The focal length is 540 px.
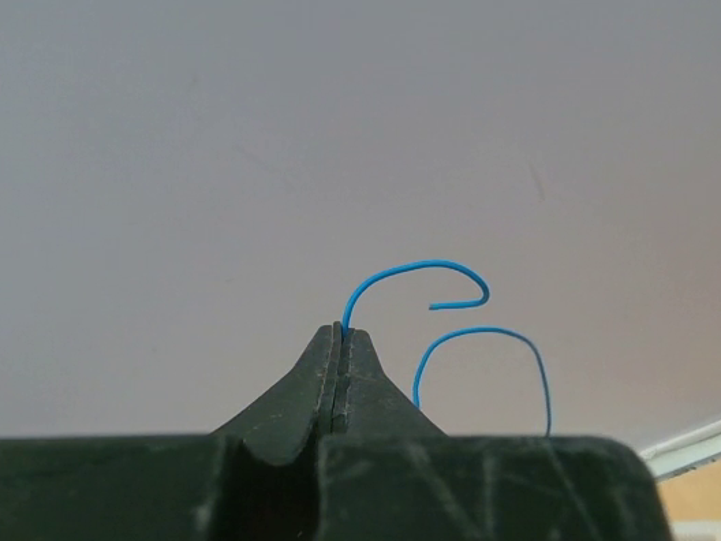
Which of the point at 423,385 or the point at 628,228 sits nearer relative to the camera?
the point at 628,228

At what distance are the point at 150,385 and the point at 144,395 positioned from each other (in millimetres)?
13

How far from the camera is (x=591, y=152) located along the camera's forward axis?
1.129 feet

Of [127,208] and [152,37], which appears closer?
[152,37]

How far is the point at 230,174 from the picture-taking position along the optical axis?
0.334 m

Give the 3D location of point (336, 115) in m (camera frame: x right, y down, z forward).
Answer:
(-0.014, -0.092, 0.320)

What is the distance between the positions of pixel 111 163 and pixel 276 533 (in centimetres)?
31.8

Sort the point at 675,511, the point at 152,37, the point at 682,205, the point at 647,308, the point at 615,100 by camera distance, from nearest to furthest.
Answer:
the point at 152,37
the point at 615,100
the point at 682,205
the point at 647,308
the point at 675,511

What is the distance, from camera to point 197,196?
1.116 ft

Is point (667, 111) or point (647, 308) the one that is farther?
point (647, 308)

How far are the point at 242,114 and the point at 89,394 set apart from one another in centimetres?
26.2

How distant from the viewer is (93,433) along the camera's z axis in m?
0.447

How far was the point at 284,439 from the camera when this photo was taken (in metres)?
0.073

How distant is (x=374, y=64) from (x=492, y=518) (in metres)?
0.306

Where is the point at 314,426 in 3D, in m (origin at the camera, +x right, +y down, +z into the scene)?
(-0.007, 0.023, 0.080)

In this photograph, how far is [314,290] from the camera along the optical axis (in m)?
0.387

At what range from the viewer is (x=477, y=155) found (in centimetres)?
33.9

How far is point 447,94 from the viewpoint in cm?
31.8

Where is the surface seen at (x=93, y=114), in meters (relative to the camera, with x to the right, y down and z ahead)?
(-0.154, -0.090, 0.309)

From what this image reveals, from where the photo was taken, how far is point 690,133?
13.44 inches

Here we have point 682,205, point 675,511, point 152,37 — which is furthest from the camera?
point 675,511

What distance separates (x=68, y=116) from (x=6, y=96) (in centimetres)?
3.3

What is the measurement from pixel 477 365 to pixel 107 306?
0.289 m
